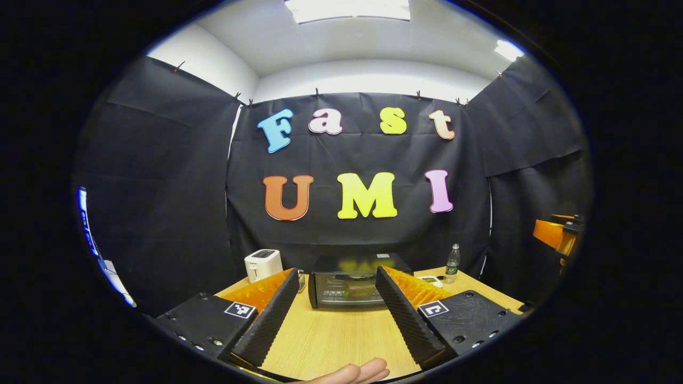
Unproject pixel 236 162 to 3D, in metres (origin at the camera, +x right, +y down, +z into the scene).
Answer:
(-0.682, -0.249, 0.961)

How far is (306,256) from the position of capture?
901mm

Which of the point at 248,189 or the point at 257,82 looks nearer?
the point at 248,189

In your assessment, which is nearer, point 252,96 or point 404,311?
point 404,311

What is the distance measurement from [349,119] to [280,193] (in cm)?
70.4

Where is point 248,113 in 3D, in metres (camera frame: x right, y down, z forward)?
(-0.700, -0.718, 1.033)

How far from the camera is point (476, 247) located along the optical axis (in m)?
0.75

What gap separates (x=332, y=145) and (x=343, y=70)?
1054mm

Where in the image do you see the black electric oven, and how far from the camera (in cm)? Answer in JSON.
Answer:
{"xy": [347, 287], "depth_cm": 46.4}

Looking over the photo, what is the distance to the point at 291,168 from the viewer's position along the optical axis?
3.262ft

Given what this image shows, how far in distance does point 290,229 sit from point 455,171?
1.06 meters

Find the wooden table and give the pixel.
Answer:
[341, 336]

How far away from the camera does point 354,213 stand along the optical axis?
955 millimetres

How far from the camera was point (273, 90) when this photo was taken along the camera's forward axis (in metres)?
1.29

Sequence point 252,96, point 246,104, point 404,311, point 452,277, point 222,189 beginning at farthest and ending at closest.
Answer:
point 252,96, point 246,104, point 222,189, point 452,277, point 404,311

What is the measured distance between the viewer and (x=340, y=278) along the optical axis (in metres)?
0.46

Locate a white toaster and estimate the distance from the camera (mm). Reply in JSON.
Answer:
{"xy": [262, 265], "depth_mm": 602}

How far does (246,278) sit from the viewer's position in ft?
2.16

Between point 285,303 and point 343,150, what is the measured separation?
1.00 metres

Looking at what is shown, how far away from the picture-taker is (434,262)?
835mm
